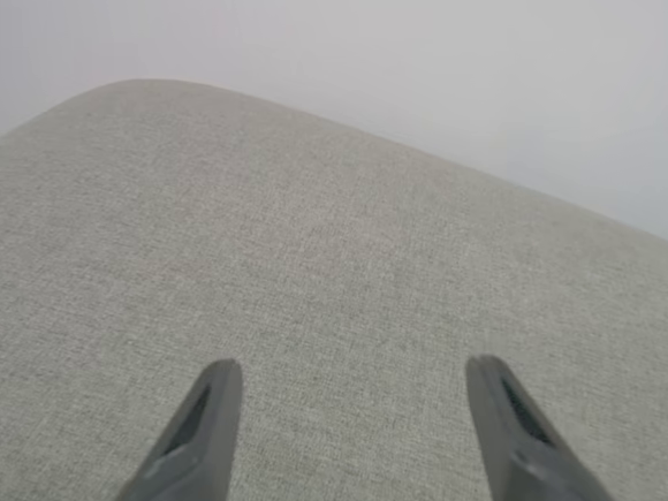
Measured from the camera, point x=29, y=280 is 9.8 inches away.
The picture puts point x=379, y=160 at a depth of 15.6 inches.
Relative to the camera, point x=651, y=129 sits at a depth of 21.7 inches.
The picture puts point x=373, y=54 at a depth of 22.3 inches.
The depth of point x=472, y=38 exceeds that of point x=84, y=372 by 12.8 inches.
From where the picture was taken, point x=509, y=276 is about 12.0 inches away.
